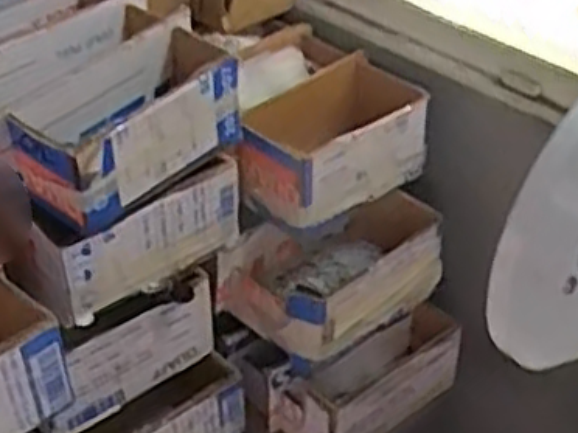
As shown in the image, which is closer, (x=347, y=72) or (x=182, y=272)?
(x=182, y=272)

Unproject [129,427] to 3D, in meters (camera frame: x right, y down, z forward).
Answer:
(-0.127, 0.169, 0.743)

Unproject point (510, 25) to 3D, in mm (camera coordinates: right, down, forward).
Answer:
(264, -227, 1101)

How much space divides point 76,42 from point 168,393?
0.281 m

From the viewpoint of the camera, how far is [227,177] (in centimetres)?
70.1

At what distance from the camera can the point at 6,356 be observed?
0.559m

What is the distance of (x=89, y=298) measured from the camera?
2.191ft

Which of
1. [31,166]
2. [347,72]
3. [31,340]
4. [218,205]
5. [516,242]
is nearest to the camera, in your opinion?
[516,242]

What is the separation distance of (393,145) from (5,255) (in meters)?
0.317

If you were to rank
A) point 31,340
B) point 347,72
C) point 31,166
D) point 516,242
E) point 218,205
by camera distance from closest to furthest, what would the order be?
1. point 516,242
2. point 31,340
3. point 31,166
4. point 218,205
5. point 347,72

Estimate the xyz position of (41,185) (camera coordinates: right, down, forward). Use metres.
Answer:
(-0.167, -0.021, 0.641)

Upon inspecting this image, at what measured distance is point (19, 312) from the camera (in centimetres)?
65.3

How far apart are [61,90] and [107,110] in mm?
43

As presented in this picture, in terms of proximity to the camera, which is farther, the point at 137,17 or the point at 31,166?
the point at 137,17

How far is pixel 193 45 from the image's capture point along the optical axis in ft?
2.392

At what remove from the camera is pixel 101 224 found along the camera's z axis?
2.076 ft

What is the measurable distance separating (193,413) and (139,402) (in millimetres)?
47

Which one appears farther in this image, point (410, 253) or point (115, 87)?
point (410, 253)

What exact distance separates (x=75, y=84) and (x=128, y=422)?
27.1 centimetres

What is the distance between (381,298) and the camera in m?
0.739

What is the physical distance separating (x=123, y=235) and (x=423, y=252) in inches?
9.72

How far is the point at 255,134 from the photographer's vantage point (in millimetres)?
753

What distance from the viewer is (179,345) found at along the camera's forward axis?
28.87 inches
